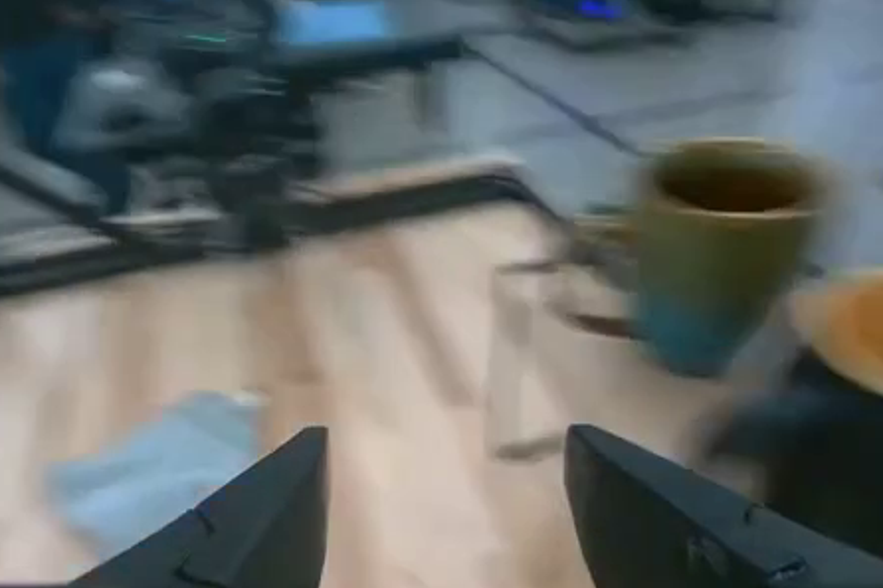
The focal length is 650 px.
the olive-tan mug seen at [723, 236] width across: 8.3 cm
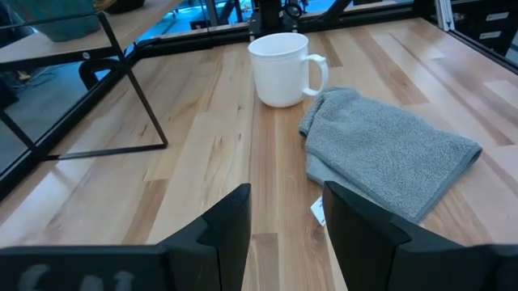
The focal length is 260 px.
the white mug seen at [281, 66] width across: 10.1 cm
